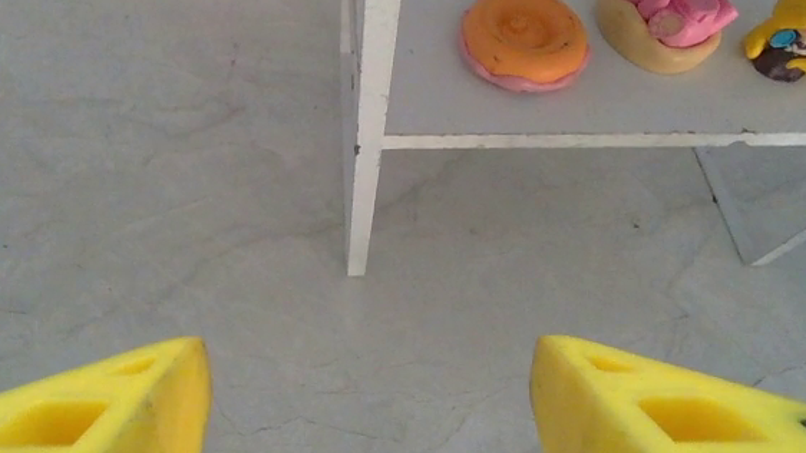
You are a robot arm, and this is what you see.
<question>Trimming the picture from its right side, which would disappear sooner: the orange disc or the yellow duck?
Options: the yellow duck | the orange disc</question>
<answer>the yellow duck</answer>
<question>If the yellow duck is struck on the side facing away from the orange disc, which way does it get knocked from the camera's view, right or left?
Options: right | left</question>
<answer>left</answer>
